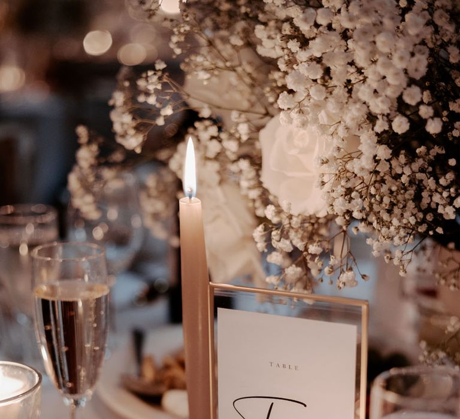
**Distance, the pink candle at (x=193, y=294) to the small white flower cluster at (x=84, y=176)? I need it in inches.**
11.3in

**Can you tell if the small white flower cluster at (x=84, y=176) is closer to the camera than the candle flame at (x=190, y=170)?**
No

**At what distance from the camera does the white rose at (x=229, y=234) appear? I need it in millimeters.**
793mm

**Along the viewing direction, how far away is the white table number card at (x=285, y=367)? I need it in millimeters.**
676mm

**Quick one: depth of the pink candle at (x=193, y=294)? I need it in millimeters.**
675mm

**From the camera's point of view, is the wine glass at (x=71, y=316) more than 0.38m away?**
Yes

